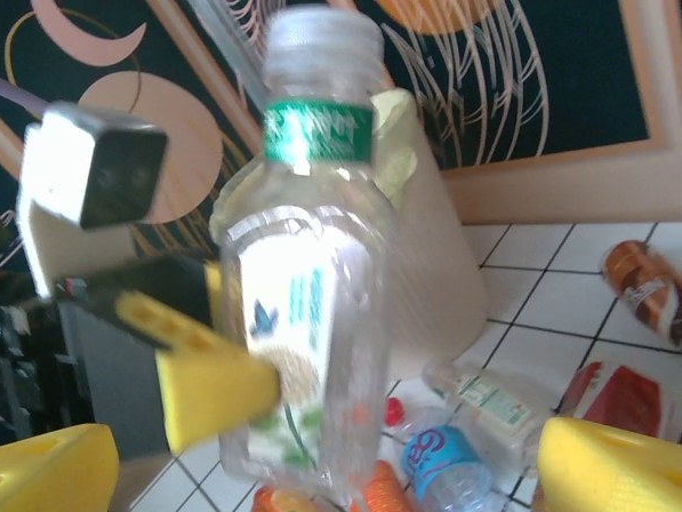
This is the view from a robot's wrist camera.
1. If the gripper has to reach the white ribbed cap at (312,39), which way should it move vertically in the image, up or down?
1. down
2. up
2
2. Does moving the gripper forward 5 centimetres result in the fingertips passing the white ribbed cap at (312,39)?
1. Yes
2. No
2
